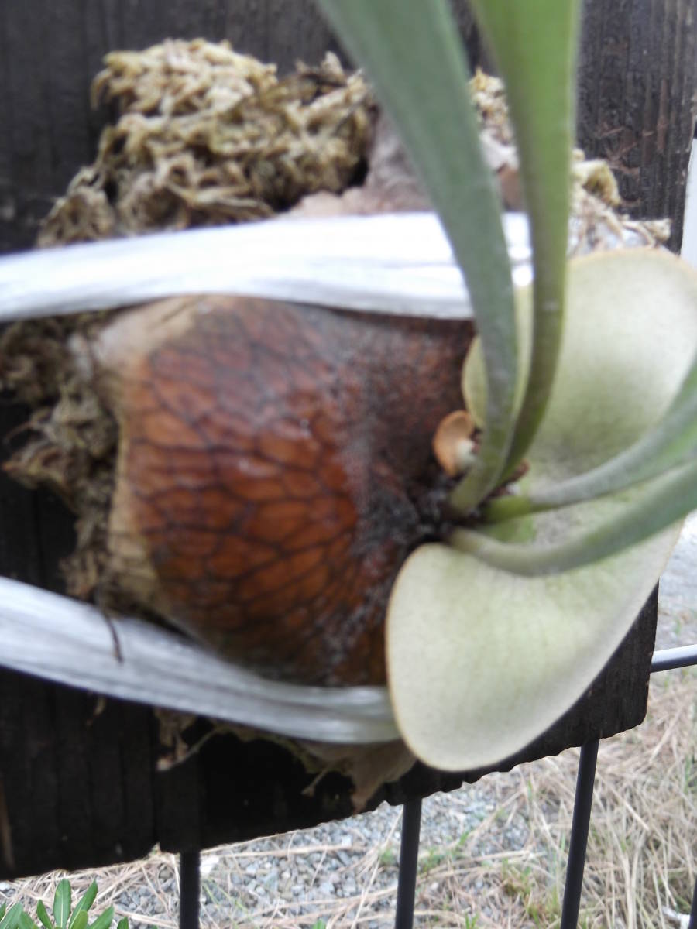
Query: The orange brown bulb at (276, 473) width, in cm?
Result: Maybe 7.9 centimetres.
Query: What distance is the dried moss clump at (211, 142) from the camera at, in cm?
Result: 24.2 centimetres.
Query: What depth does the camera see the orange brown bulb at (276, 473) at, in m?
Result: Around 0.227 metres.
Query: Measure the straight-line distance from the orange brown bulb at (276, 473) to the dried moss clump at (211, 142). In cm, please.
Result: Best guess: 7.6 centimetres.
